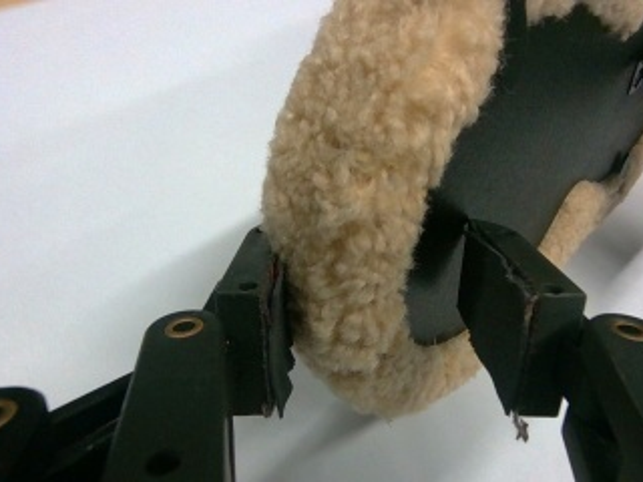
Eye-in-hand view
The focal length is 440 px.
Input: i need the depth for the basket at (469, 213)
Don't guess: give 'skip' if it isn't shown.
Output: skip
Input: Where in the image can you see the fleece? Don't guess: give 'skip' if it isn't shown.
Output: (364, 171)
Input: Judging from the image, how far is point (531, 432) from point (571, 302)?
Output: 9.2 centimeters.
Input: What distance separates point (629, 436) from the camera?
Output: 5.2 centimeters.
